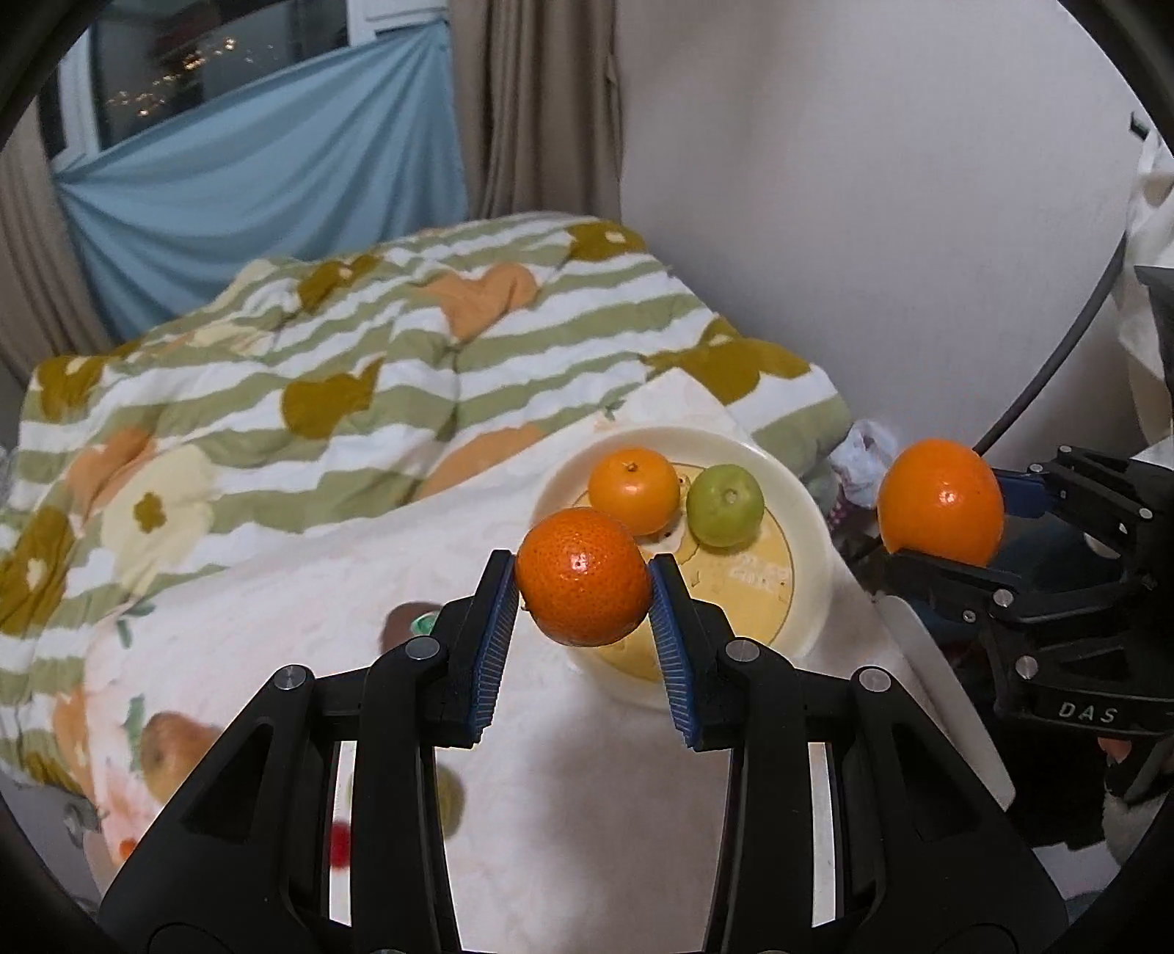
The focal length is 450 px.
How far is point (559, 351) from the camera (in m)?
0.729
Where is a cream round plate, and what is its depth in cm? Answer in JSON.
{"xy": [803, 505], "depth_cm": 28.2}
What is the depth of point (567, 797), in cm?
19.2
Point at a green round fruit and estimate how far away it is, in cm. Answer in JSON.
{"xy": [726, 505], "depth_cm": 26.1}
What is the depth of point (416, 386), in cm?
58.9
